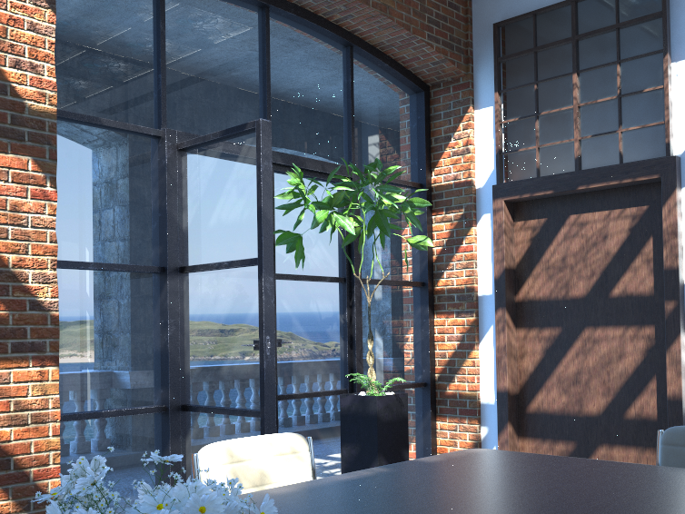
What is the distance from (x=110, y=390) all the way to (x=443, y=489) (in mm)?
2664

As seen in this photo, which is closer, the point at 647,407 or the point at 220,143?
the point at 220,143

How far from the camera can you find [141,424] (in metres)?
4.63

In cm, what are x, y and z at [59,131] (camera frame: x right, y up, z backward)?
(-155, 69, -442)

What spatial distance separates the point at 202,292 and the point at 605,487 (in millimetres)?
2880

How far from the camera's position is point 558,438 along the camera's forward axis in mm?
6025

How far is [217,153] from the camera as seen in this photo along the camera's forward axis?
4701 millimetres

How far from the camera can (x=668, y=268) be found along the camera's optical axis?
214 inches

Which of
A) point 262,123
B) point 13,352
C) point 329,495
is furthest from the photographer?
point 262,123

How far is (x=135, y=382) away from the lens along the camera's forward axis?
4633mm

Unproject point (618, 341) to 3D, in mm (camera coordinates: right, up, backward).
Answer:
(1965, -602, -5774)

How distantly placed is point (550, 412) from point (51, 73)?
4.23m

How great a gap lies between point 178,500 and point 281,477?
1904 millimetres

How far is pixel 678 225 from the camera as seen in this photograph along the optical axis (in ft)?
17.8

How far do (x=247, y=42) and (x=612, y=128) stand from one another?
2.61 meters

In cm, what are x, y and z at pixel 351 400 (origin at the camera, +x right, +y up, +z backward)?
(6, -95, -527)

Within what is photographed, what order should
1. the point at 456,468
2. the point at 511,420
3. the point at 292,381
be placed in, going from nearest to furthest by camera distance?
the point at 456,468
the point at 292,381
the point at 511,420

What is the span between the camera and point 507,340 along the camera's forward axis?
622 centimetres

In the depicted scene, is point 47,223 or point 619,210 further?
point 619,210

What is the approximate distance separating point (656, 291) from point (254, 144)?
3006mm

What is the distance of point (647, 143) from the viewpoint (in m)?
5.64

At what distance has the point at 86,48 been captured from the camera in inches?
181

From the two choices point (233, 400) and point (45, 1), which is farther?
point (233, 400)
